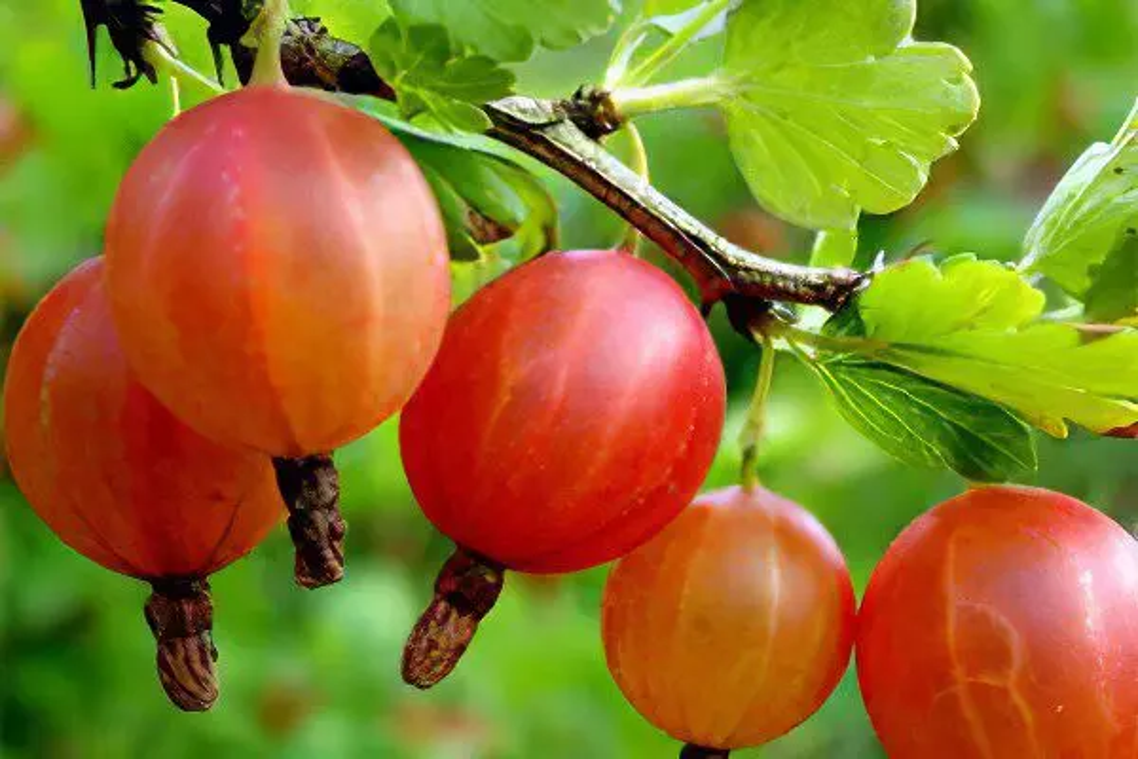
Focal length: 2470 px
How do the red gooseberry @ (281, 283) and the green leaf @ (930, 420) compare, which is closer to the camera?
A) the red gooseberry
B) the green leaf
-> A)
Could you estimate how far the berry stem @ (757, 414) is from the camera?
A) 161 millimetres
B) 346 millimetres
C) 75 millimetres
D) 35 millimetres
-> A)
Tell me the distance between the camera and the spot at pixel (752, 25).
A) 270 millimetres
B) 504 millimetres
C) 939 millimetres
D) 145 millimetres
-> D)
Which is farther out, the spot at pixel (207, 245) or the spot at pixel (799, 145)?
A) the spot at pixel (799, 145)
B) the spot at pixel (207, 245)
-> A)
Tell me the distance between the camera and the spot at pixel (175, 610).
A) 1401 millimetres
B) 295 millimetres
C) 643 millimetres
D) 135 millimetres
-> D)
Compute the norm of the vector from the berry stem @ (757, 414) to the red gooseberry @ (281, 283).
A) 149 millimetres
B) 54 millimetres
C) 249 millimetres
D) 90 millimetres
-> B)
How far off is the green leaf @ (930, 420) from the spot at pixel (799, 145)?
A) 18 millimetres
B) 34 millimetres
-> A)
